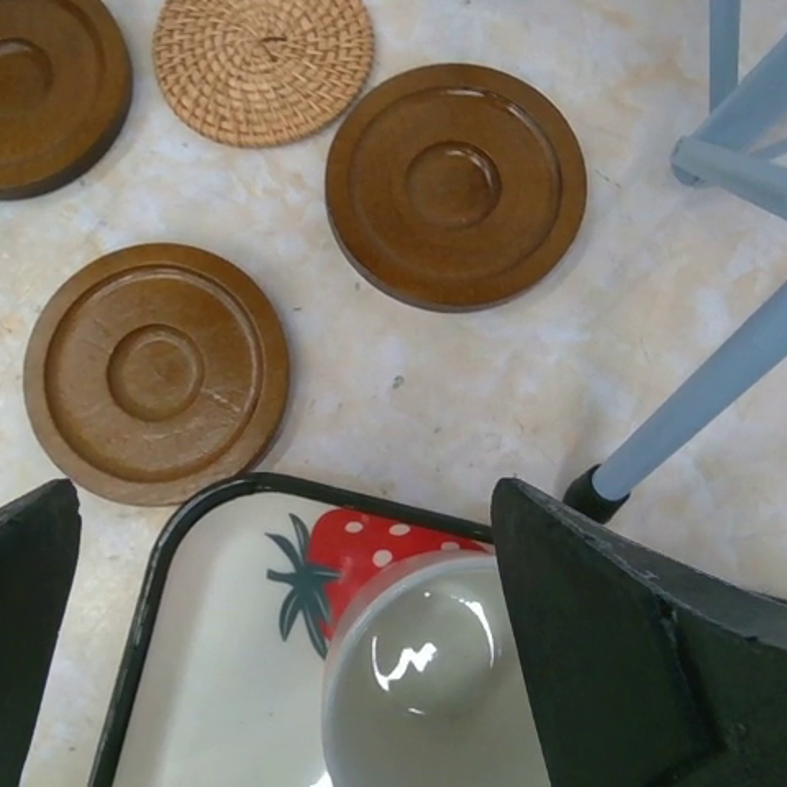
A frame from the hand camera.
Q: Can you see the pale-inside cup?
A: Yep
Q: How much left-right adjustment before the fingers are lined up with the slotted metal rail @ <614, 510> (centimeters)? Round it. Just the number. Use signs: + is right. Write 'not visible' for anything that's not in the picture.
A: not visible
